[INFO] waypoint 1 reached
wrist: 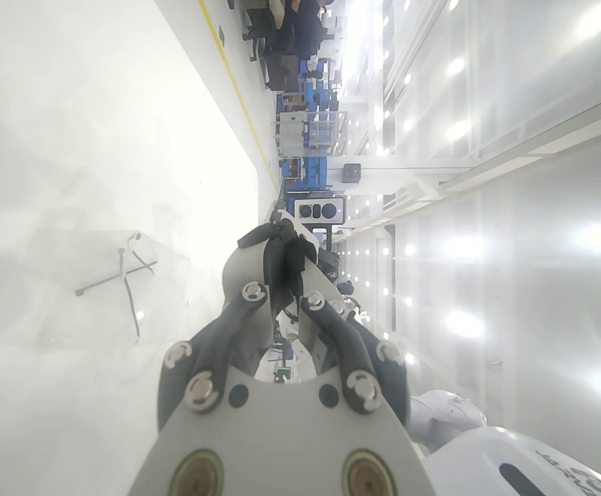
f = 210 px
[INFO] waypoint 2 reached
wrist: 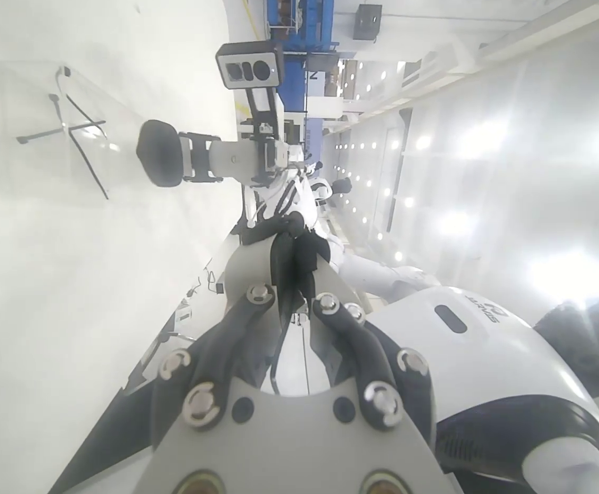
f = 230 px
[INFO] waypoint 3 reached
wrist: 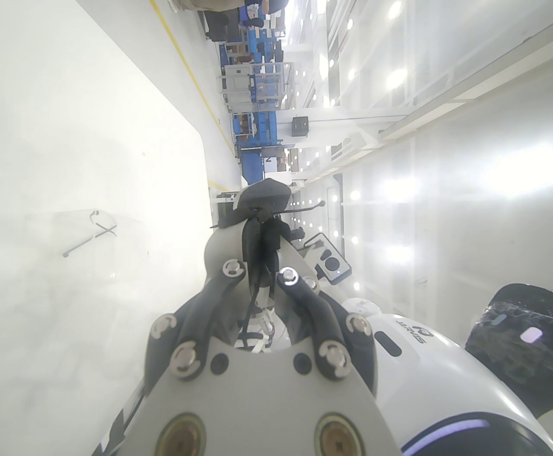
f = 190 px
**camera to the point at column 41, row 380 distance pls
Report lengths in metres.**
0.20 metres

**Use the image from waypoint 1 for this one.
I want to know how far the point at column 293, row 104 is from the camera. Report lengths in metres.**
4.72 metres

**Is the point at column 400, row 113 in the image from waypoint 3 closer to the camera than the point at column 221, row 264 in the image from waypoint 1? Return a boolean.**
false

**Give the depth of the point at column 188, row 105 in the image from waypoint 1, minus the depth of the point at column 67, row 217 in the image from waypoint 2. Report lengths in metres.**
0.12 metres

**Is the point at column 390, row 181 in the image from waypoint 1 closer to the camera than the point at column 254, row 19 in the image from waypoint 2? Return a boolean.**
false

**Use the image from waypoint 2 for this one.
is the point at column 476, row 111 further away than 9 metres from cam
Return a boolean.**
false

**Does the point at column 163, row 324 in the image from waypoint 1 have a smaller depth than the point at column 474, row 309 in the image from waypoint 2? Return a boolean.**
true

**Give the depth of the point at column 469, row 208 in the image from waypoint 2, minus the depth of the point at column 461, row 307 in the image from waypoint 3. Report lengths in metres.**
0.79 metres

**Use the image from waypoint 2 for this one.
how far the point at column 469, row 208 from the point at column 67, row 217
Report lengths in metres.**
5.36 metres

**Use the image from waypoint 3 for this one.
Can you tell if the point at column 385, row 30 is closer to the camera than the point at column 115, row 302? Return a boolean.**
false

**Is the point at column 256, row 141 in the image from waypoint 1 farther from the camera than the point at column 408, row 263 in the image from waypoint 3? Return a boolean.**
false

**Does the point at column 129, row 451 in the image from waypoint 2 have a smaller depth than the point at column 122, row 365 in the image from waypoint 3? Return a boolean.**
false

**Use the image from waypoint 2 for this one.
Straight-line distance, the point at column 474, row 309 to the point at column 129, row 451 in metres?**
0.64 metres

